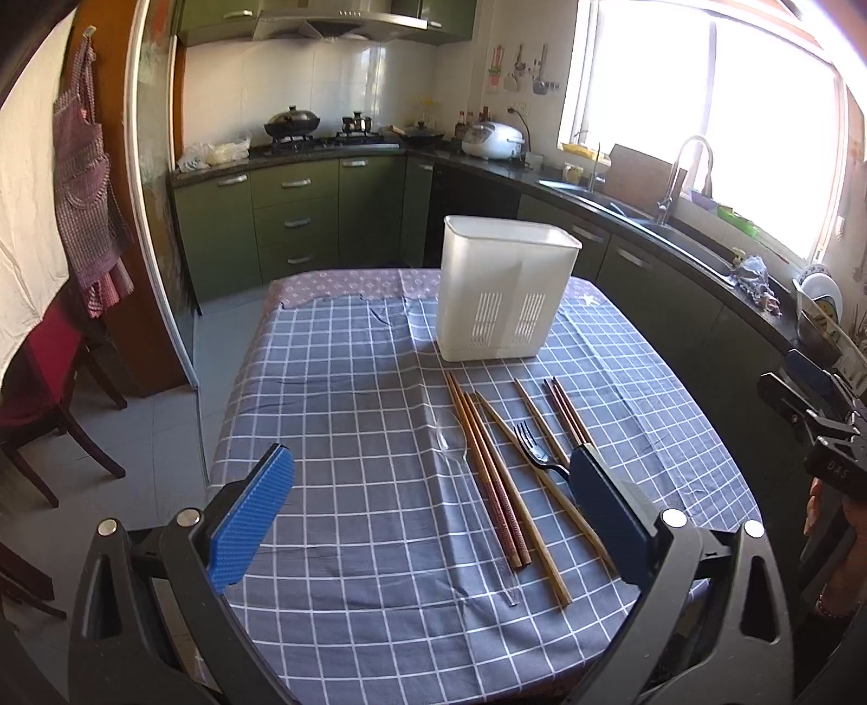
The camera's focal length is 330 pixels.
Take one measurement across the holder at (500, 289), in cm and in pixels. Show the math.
Physical size ≈ 16.7 cm
Edges: (502, 359), (514, 219)
Size in the image = sqrt((514 - 502)^2 + (359 - 219)^2) = 141 px
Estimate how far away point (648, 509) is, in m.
0.067
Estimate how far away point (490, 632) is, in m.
0.174
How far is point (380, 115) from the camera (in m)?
1.842
